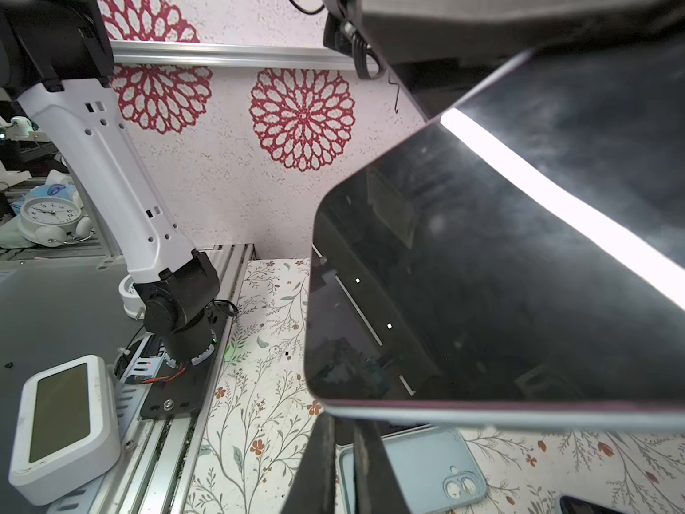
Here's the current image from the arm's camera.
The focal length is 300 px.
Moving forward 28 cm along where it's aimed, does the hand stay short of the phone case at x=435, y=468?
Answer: no
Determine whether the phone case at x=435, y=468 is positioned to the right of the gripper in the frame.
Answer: yes
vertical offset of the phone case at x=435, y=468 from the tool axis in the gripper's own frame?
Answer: down: 25.5 cm
